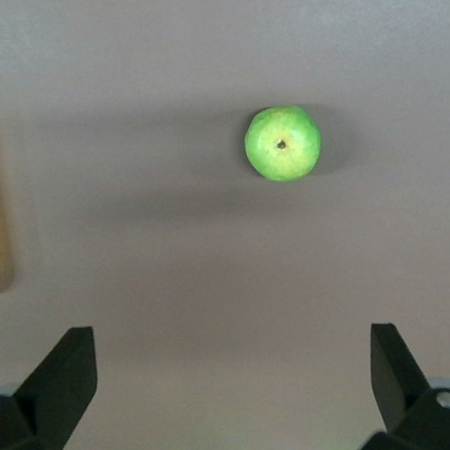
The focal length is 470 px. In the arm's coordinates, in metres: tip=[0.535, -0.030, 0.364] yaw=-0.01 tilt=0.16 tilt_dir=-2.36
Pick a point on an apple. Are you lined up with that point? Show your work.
Apple: at (283, 136)
Where the gripper would land: (284, 155)
Error right in the image ~ -0.001 m
Error up in the image ~ 0.018 m
Image right, in the arm's axes = (cos(yaw), sin(yaw)) = (cos(-0.01), sin(-0.01)) = (1.000, -0.010)
Image up, in the arm's axes = (-sin(yaw), cos(yaw)) = (0.010, 1.000)
Move = error right * image right + error up * image up = -0.001 * (1.000, -0.010) + 0.018 * (0.010, 1.000) = (-0.001, 0.018) m
Target = tip + move = (0.535, -0.030) + (-0.001, 0.018) = (0.534, -0.012) m
Length of the move = sqrt((-0.001)**2 + 0.018**2) = 0.018 m
Lined up (within 0.02 m)? 0.018 < 0.02, so yes
